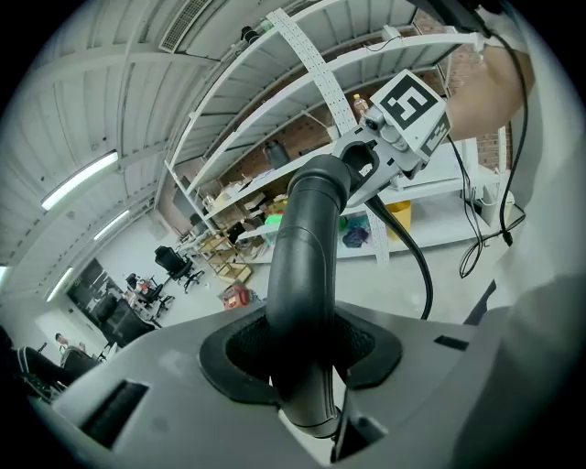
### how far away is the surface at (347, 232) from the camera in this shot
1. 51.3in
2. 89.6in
1

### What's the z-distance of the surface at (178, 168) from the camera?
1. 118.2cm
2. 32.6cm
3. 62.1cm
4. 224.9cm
4

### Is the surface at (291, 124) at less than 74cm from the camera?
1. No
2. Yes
1

